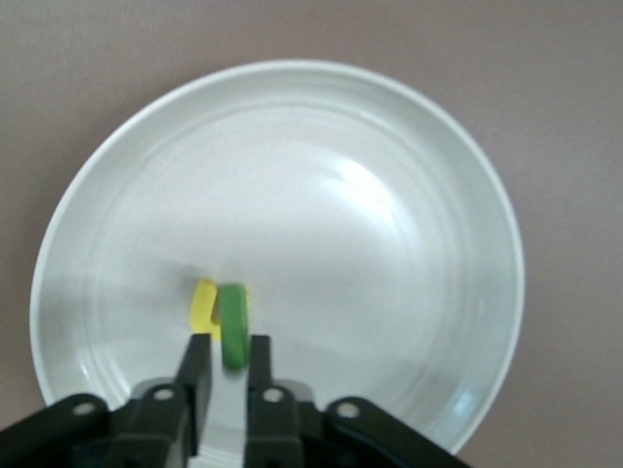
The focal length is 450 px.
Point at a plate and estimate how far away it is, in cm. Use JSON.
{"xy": [312, 184], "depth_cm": 19.3}
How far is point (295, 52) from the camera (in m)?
0.189
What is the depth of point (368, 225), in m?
0.200
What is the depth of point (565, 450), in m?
0.239
